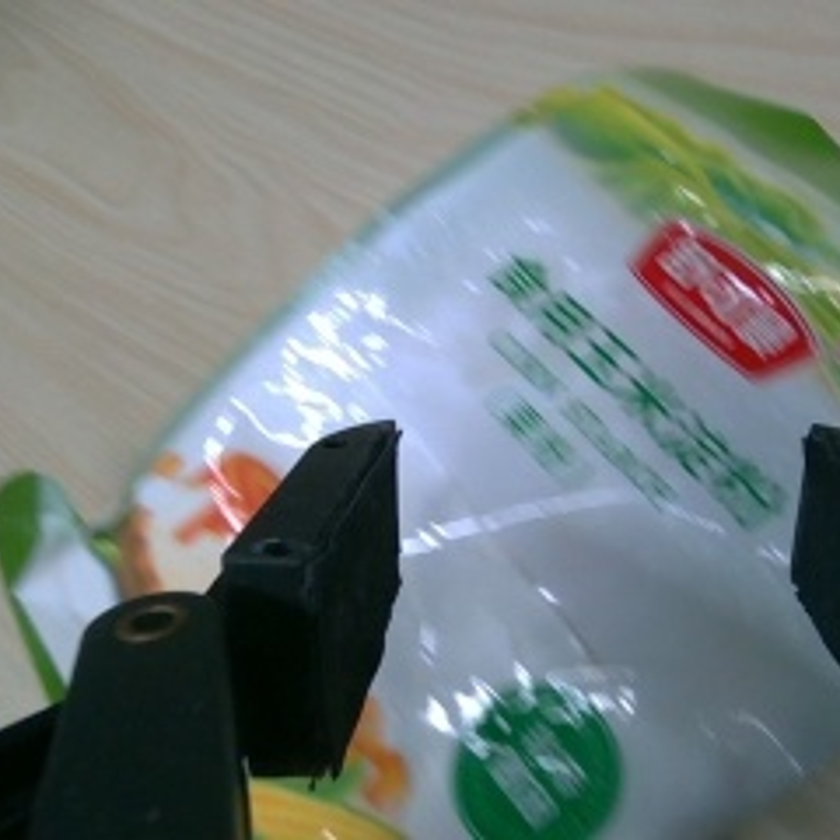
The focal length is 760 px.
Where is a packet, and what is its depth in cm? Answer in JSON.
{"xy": [656, 288], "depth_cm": 14.8}
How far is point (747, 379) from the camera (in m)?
0.14
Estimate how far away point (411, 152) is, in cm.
21.6
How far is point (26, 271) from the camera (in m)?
0.23
